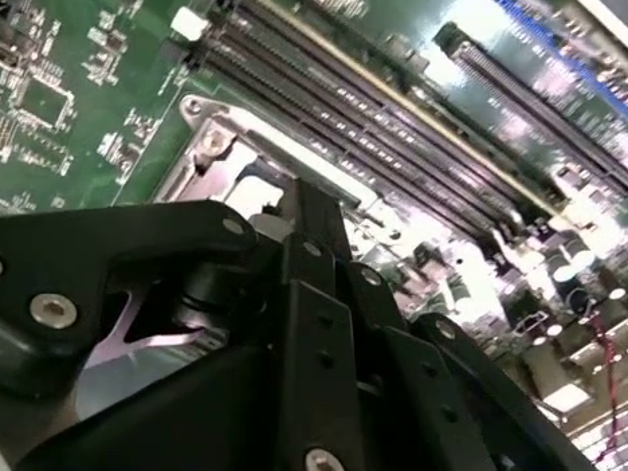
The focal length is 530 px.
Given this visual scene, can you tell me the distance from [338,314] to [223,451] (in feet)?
0.12

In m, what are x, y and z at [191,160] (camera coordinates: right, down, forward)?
(-0.045, -0.028, 0.193)

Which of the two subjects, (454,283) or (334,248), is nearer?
(334,248)

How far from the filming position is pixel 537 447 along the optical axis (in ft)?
0.32

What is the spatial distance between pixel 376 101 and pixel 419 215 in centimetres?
5.3

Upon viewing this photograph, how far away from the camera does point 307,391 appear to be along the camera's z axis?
0.248 feet

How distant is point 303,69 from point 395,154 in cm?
4.6

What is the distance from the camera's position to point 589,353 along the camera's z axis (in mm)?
244

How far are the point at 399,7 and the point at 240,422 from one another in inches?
5.61

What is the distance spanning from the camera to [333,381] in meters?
0.08

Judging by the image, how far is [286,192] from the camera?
0.16m

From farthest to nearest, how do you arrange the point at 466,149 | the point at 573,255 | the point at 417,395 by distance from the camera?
the point at 573,255
the point at 466,149
the point at 417,395

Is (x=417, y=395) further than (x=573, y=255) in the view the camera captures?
No

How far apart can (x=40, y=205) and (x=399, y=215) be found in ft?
0.48

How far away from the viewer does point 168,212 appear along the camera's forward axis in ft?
0.35

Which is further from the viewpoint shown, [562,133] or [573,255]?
[573,255]

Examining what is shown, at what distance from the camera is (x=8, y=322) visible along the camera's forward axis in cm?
6.6

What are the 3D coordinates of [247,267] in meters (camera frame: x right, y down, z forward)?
(-0.014, 0.007, 0.111)

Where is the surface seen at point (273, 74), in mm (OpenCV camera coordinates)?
(-14, -54, 178)

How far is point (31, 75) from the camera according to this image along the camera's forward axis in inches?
7.01

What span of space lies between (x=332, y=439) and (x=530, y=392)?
0.668ft

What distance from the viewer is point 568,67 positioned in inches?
7.25

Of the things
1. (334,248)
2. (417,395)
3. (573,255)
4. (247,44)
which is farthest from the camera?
(573,255)
